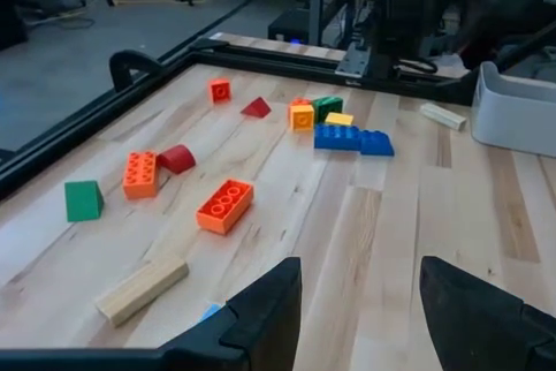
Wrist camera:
[request] Viewing this image upside down (turned, not mirrored), which side of the red block near x=175, y=159 is the yellow block near x=336, y=119 on, left or right?
(A) right
(B) left
[reply] B
[request] Suppose the red block near x=175, y=159 is pushed on its left side, camera view. Does it slide toward the yellow block near x=336, y=119?
(A) no
(B) yes
[reply] B
